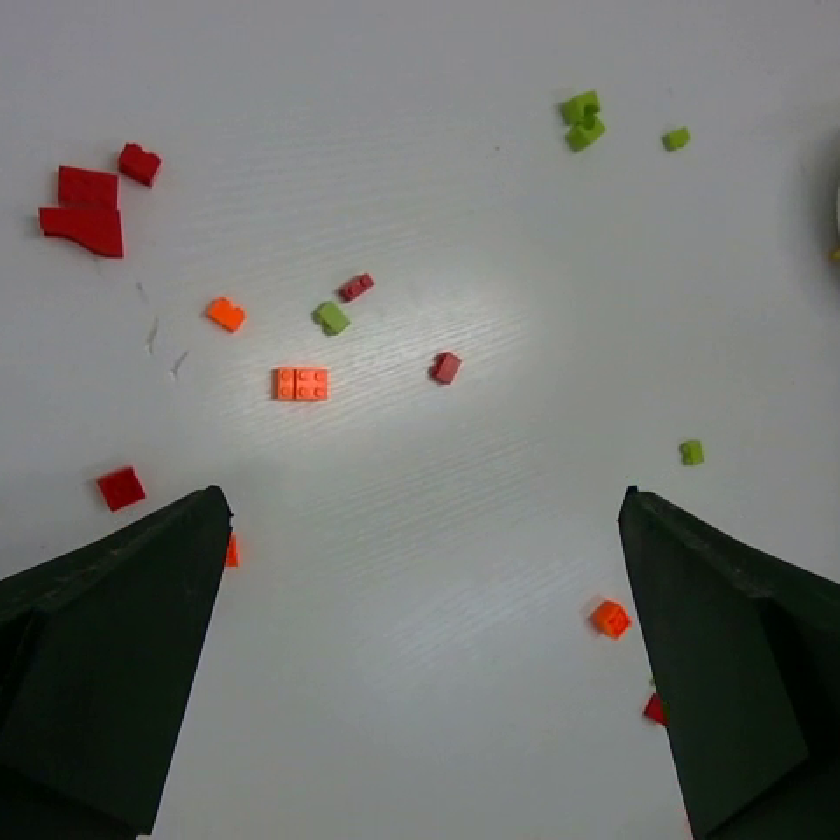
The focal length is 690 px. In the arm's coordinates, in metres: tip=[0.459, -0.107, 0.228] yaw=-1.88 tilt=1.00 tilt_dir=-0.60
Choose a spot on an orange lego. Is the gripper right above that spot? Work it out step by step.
Orange lego: pixel (296, 384)
Where the gripper would land: (261, 484)
Offset right in the image: about 0.015 m
Offset up in the image: about 0.050 m
Image right, in the arm's axes = (cos(yaw), sin(yaw)) = (cos(-1.88), sin(-1.88)) = (-0.304, -0.953)
Image up, in the arm's axes = (-sin(yaw), cos(yaw)) = (0.953, -0.304)
Move = offset right * image right + offset up * image up = 0.015 * (-0.304, -0.953) + 0.050 * (0.953, -0.304) = (0.043, -0.029) m
Target = tip + move = (0.459, -0.107) + (0.043, -0.029) = (0.502, -0.136) m
Length of the move = sqrt(0.043^2 + (-0.029)^2) = 0.052 m
Lined up (within 0.02 m)? 0.052 >= 0.02, so no
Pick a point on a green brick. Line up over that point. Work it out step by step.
Green brick: pixel (331, 319)
Where the gripper would land: (261, 484)
Offset right in the image: about 0.032 m
Offset up in the image: about 0.085 m
Image right, in the arm's axes = (cos(yaw), sin(yaw)) = (cos(-1.88), sin(-1.88)) = (-0.304, -0.953)
Image up, in the arm's axes = (-sin(yaw), cos(yaw)) = (0.953, -0.304)
Move = offset right * image right + offset up * image up = 0.032 * (-0.304, -0.953) + 0.085 * (0.953, -0.304) = (0.071, -0.056) m
Target = tip + move = (0.459, -0.107) + (0.071, -0.056) = (0.530, -0.163) m
Length of the move = sqrt(0.071^2 + (-0.056)^2) = 0.090 m
Already lined up (within 0.02 m)? 0.090 >= 0.02, so no
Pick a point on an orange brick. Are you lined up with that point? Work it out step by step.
Orange brick: pixel (611, 620)
Where the gripper would land: (261, 484)
Offset right in the image: about 0.212 m
Offset up in the image: about -0.088 m
Image right, in the arm's axes = (cos(yaw), sin(yaw)) = (cos(-1.88), sin(-1.88)) = (-0.304, -0.953)
Image up, in the arm's axes = (-sin(yaw), cos(yaw)) = (0.953, -0.304)
Move = offset right * image right + offset up * image up = 0.212 * (-0.304, -0.953) + (-0.088) * (0.953, -0.304) = (-0.148, -0.175) m
Target = tip + move = (0.459, -0.107) + (-0.148, -0.175) = (0.311, -0.282) m
Length of the move = sqrt((-0.148)^2 + (-0.175)^2) = 0.229 m
Lined up (within 0.02 m)? 0.229 >= 0.02, so no
